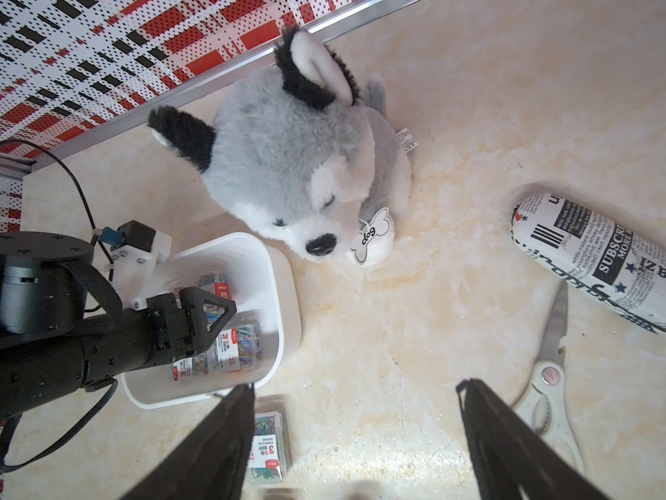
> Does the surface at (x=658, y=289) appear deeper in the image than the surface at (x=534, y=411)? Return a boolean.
false
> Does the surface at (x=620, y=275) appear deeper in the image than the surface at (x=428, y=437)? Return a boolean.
false
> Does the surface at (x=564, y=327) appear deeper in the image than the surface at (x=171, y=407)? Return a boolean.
false
